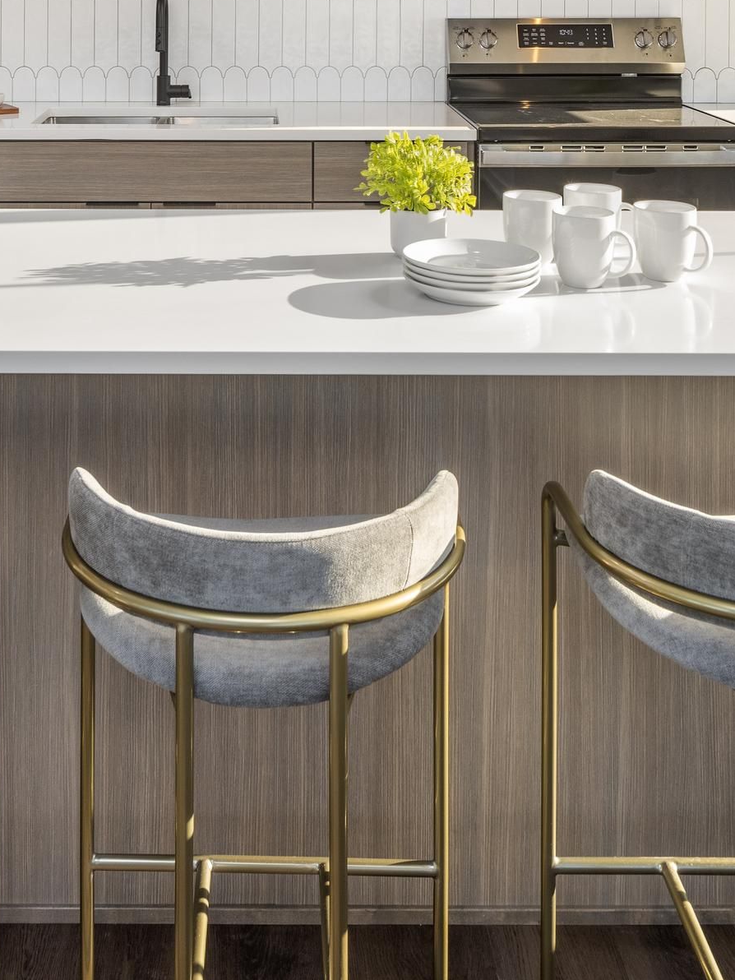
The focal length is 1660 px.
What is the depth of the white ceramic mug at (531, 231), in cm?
234.0
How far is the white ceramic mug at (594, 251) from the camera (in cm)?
222.9
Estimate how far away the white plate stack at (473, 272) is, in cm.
215.2
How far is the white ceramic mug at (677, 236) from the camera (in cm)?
227.5
